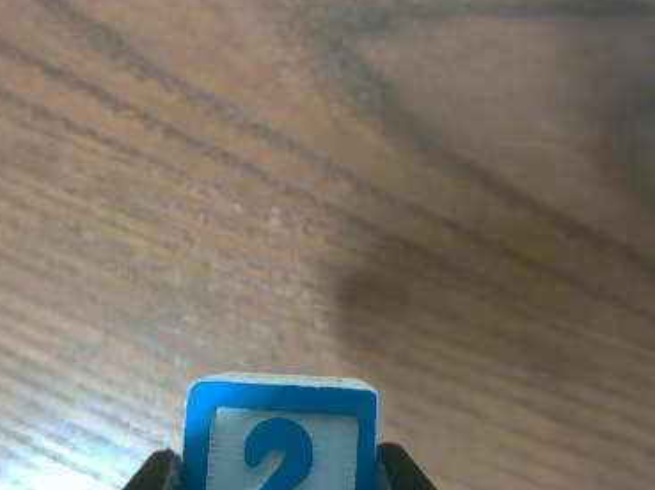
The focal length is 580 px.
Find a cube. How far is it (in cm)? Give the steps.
Pixel: (281, 428)
Opposite edges: (183, 474), (373, 482)
Apparent size = sqrt((373 - 183)^2 + (482 - 474)^2) = 190 px
True size ≈ 2.8 cm
Depth = focal length * true size / apparent size = 580 * 2.8 / 190 = 8.5 cm
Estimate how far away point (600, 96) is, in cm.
17.0
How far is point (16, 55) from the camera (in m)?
0.19
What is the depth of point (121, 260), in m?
0.18
